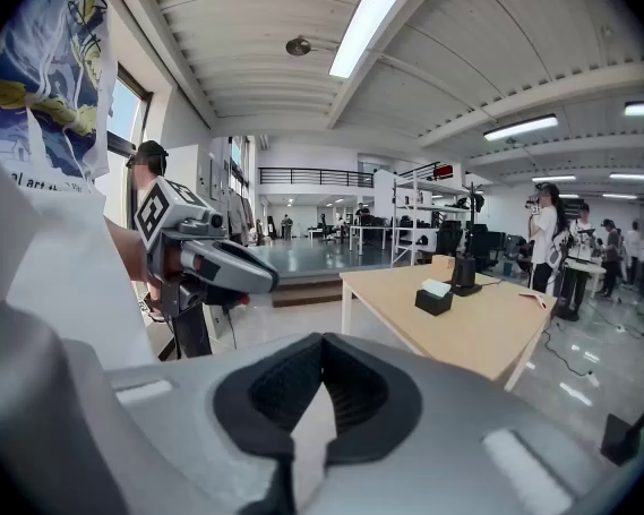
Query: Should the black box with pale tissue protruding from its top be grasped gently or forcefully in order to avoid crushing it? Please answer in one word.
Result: Gently
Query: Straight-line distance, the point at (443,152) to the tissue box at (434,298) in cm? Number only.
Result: 406.8
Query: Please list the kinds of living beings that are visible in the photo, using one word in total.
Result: People
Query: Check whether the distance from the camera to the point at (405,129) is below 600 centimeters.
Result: Yes.
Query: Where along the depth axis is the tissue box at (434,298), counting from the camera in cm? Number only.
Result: 57.7
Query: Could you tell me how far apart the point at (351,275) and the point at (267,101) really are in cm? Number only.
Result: 259.3
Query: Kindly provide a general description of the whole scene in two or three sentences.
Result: The photo shows a large, bright indoor workspace with a white ceiling, strip lights and a railed upper level at the back. A light wooden table holding a black box with pale tissue stands to the right of centre, and several people are standing around the room. A grey gripper with dark jaws occupies the foreground, and a similar grey device bearing black-and-white square markers is visible on the left.
